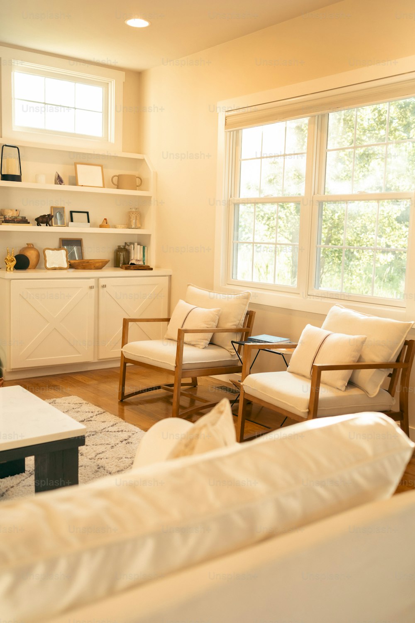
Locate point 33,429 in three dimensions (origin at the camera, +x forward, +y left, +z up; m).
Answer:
(2.35, 0.73, -0.50)

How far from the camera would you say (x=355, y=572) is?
974 millimetres

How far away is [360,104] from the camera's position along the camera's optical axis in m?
3.69

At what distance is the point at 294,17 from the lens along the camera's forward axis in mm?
4137

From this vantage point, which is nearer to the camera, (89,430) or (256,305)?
(89,430)

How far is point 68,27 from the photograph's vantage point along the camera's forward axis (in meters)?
4.56

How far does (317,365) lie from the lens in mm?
2945

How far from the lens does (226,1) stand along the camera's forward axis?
156 inches

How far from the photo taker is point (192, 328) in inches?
167

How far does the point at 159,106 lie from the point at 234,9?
173 cm

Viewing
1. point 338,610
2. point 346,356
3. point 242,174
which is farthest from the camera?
point 242,174

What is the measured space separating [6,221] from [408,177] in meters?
3.42

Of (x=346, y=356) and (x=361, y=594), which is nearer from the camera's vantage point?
(x=361, y=594)

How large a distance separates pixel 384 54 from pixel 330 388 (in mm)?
2157

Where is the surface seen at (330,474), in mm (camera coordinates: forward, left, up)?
(1009, -223, -294)

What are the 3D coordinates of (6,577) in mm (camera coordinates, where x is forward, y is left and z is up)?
(694, 250, -330)

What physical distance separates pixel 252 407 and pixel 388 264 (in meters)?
1.52

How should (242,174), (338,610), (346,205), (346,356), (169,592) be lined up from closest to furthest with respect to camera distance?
(169,592) < (338,610) < (346,356) < (346,205) < (242,174)

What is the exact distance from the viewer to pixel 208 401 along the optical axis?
423cm

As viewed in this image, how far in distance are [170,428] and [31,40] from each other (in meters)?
4.57

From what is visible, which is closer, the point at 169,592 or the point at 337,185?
the point at 169,592

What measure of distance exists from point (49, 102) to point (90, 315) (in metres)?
2.14

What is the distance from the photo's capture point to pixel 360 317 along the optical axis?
11.0ft
